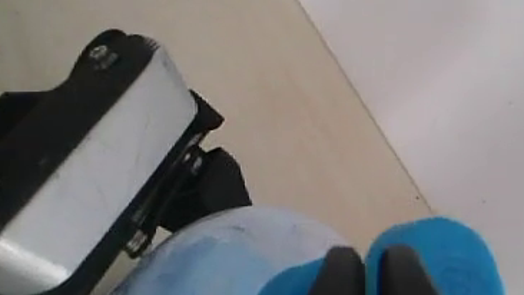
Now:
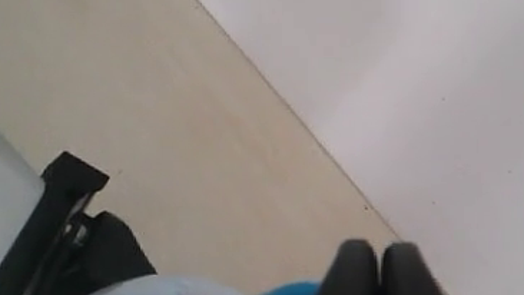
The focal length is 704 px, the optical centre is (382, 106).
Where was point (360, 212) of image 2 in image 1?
[410, 200]
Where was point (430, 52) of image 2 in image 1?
[503, 57]
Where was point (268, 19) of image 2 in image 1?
[348, 6]
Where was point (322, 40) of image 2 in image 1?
[398, 33]
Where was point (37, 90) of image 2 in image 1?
hidden
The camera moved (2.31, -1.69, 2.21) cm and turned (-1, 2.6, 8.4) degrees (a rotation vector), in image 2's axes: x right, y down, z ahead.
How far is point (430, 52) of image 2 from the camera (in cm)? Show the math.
Match in image 1: (503, 57)
Lens distortion: small
Without the rotation = (503, 57) rotated by (1, -2.6, -8.4) degrees = (461, 30)
Shift in x = 461 - 430 = 31 px
Pixels from centre = 461 - 382 = 79 px
Depth = (focal length × move right - pixels from centre × move ahead) / shift = (704 × 2.31 - 79 × 2.21) / 31 = (1626.24 - 174.59) / 31 = 1451.65 / 31 = 46.8 cm
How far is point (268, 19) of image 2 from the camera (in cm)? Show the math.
Match in image 1: (348, 6)
Lens distortion: small
Without the rotation = (348, 6) rotated by (1, -2.6, -8.4) degrees = (301, 2)
Shift in x = 301 - 268 = 33 px
Pixels from centre = 301 - 382 = -81 px
Depth = (focal length × move right - pixels from centre × move ahead) / shift = (704 × 2.31 - (-81) × 2.21) / 33 = (1626.24 - (-179.01)) / 33 = 1805.25 / 33 = 54.7 cm
